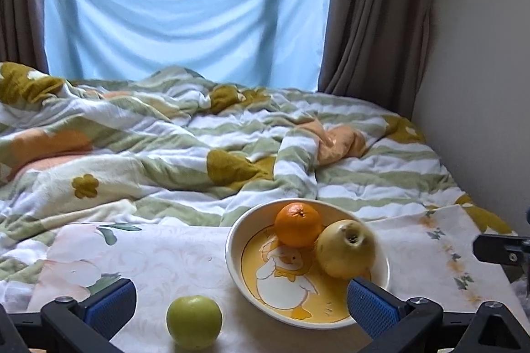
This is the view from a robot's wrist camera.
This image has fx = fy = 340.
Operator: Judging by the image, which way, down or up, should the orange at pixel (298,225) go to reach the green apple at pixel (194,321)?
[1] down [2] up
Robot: 1
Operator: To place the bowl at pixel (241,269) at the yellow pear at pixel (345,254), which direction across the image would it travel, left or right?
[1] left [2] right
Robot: 2
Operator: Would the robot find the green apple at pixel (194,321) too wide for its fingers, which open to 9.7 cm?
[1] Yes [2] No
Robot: 2
